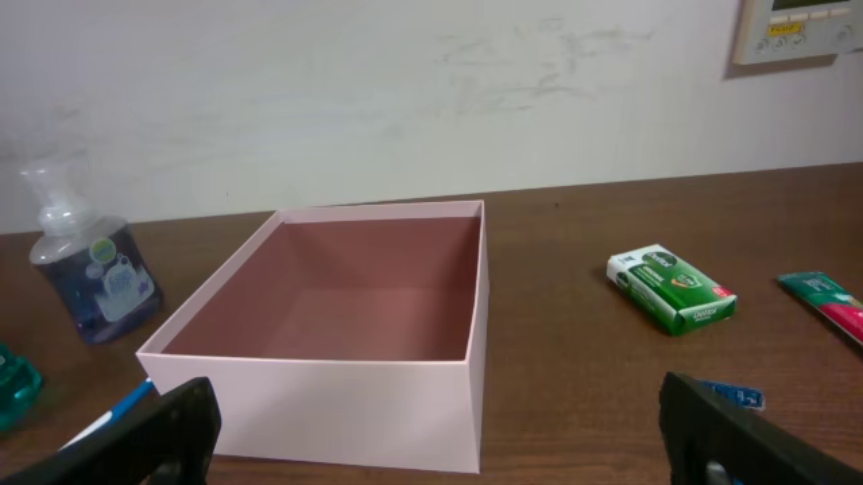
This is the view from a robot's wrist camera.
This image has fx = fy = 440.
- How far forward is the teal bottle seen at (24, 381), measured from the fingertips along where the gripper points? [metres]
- Approx. 0.200 metres.
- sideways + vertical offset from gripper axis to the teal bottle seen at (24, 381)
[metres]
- 0.331 metres to the left, 0.181 metres down.
